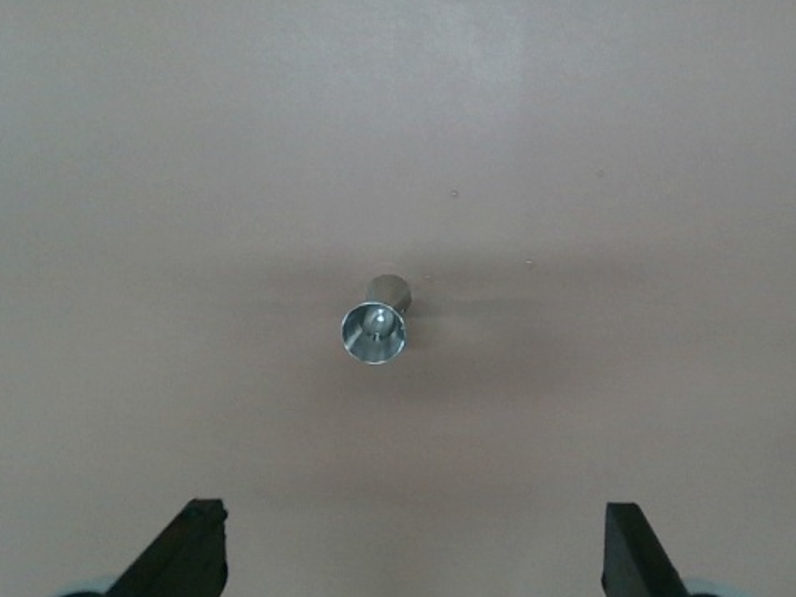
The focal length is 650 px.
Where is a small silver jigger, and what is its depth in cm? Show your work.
Pixel: (374, 326)
Endpoints: (347, 314), (405, 322)
Apparent span = sqrt((405 - 347)^2 + (322 - 314)^2) = 59 px
True span: about 4.4 cm
Depth = focal length * true span / apparent span = 650 * 4.4 / 59 = 48.5 cm
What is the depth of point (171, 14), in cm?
53.2
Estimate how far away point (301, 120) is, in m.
0.552
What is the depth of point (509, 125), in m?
0.555
